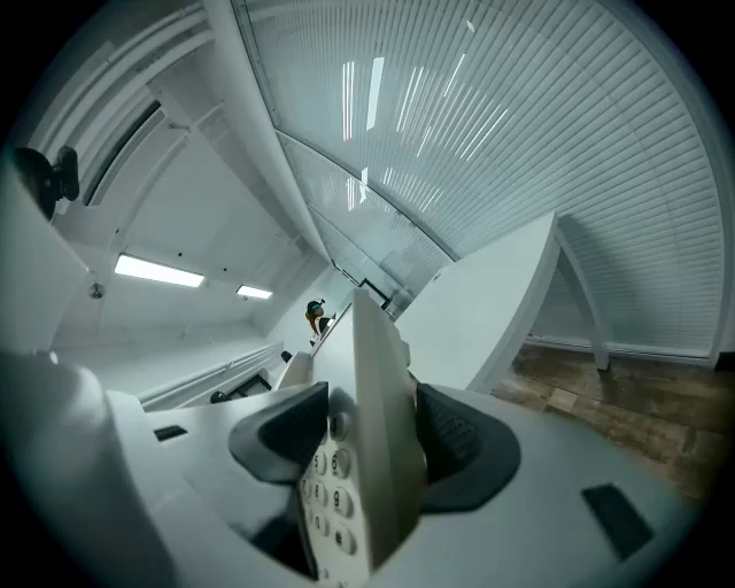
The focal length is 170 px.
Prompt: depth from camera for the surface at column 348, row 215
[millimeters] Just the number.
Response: 1512

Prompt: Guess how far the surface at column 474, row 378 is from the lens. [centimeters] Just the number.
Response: 27.7

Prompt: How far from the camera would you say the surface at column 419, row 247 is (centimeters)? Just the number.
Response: 111.6

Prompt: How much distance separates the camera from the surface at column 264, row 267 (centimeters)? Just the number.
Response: 379.4

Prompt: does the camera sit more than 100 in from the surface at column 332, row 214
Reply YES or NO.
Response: NO

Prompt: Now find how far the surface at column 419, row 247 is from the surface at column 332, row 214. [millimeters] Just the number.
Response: 1124

